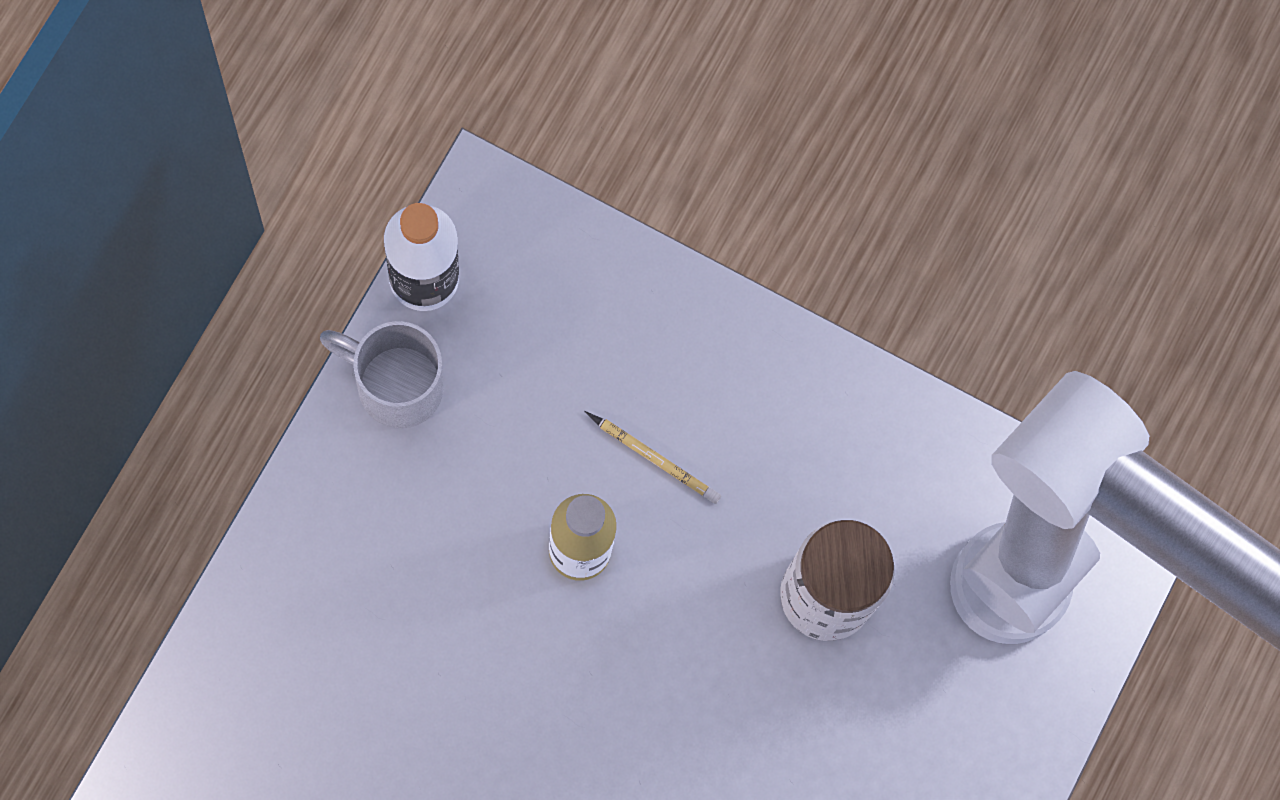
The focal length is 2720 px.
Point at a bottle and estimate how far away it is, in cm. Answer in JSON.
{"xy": [582, 536], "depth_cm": 210.9}
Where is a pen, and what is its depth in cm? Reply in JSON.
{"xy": [656, 458], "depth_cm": 225.2}
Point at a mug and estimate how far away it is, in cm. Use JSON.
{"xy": [393, 371], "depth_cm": 226.3}
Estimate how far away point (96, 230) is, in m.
2.45
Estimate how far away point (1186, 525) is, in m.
1.85
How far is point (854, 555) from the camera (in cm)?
210.5
